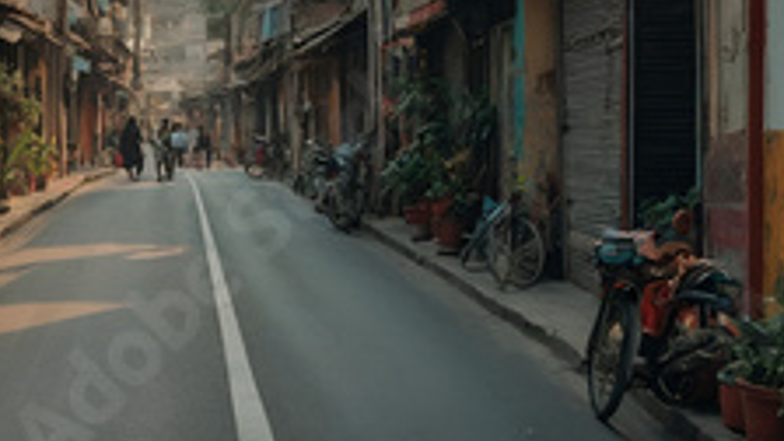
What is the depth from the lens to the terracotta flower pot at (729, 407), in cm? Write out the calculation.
Edges: (728, 381), (733, 433)
Real span across the view ≈ 28.8 cm
Apparent span = √((733 − 728)² + (433 − 381)²) = 52 px
Focal length ≈ 1160 px
Distance from the camera = focal length × real span / apparent span = 1160 × 28.8 / 52 = 642.5 cm
